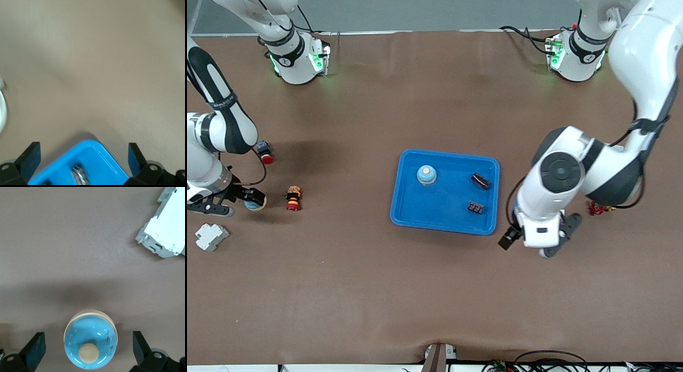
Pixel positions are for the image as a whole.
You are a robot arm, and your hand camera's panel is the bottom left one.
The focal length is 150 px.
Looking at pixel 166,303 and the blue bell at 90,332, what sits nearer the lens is the blue bell at 90,332.
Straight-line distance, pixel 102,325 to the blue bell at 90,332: 1.5 centimetres.
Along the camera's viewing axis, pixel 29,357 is 11.6 centimetres out.
